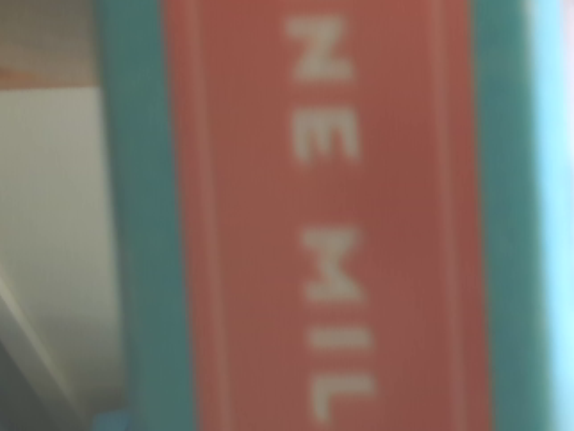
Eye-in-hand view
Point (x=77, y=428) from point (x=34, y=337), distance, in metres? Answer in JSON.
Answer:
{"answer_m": 0.260}
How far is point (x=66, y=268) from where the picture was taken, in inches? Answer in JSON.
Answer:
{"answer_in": 73.6}
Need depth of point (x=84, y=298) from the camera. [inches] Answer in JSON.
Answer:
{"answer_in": 75.4}
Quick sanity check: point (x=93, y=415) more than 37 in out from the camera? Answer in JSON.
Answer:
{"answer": true}
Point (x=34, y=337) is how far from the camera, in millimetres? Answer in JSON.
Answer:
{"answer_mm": 2013}
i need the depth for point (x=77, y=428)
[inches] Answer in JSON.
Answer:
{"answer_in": 85.5}
